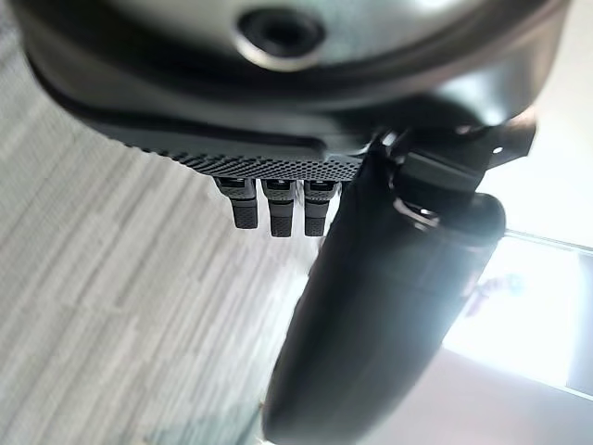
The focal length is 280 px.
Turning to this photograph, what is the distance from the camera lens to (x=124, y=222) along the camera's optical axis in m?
0.783

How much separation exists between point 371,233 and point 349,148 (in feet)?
0.069

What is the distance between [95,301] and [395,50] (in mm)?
970

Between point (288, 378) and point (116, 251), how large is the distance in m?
0.883

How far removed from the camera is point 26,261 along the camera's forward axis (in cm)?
60.4

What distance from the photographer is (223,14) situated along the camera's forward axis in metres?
0.048

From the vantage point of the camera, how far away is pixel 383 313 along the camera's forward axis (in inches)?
2.63

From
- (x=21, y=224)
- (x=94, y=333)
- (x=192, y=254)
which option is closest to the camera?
(x=21, y=224)

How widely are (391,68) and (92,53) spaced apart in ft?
0.177

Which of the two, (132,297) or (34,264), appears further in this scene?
(132,297)

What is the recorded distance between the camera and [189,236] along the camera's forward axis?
1.024 metres

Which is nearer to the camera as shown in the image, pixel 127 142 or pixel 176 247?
pixel 127 142

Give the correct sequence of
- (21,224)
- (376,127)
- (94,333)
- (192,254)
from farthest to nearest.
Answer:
(192,254) > (94,333) > (21,224) > (376,127)

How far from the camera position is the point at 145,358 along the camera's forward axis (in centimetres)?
100.7

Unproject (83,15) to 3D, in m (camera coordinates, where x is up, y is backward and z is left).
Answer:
(0.037, -0.047, 0.039)

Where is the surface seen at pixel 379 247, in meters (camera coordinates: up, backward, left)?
(-0.003, -0.064, -0.016)

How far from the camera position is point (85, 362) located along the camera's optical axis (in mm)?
797

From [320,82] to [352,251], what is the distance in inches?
1.43

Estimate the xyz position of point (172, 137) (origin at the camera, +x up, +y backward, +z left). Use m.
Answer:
(0.021, -0.063, 0.031)

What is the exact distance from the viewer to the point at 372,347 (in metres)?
0.070

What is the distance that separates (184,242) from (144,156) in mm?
341

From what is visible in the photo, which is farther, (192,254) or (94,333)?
(192,254)

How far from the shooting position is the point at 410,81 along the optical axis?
0.169 feet
